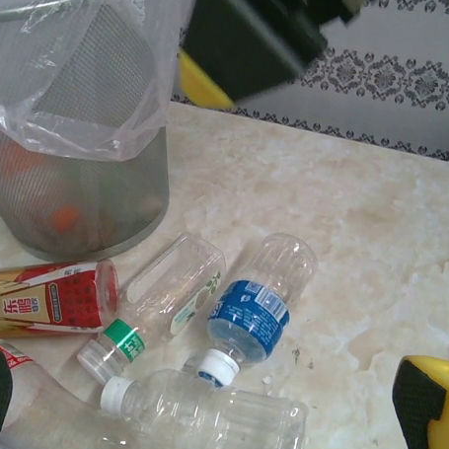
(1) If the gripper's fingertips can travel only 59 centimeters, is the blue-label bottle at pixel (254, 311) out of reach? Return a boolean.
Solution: false
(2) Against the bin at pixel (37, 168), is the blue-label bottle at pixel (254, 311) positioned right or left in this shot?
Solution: right
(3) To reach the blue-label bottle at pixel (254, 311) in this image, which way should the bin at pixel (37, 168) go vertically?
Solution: down
